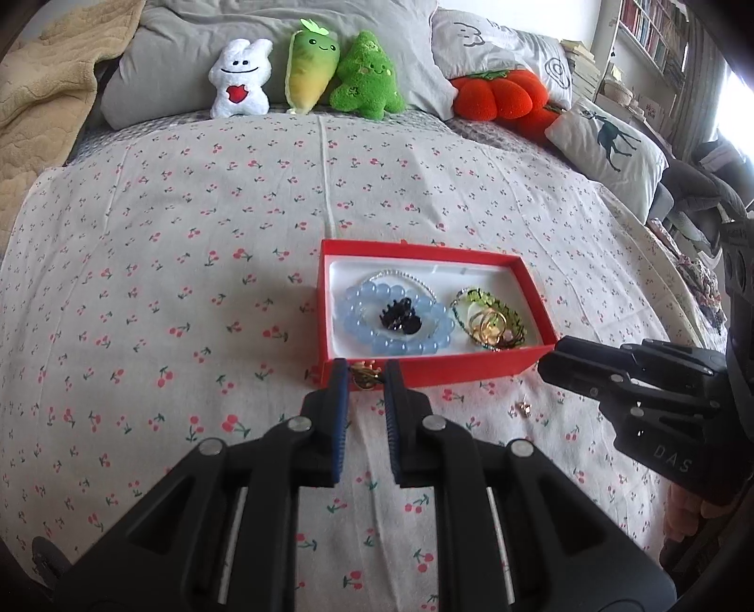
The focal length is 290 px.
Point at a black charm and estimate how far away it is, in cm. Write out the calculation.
Pixel: (396, 317)
Opposite edges: (384, 327), (415, 311)
Apparent span = sqrt((415 - 384)^2 + (327 - 311)^2) = 35 px
Real span: about 2.2 cm
Distance from the camera = focal length * real span / apparent span = 290 * 2.2 / 35 = 18.2 cm
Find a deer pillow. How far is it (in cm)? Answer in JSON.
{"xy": [585, 134], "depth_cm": 54.7}
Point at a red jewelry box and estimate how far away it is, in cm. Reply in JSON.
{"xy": [451, 270], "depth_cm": 23.0}
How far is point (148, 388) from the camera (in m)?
0.155
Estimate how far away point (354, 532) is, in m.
0.132
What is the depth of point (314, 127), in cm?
35.8
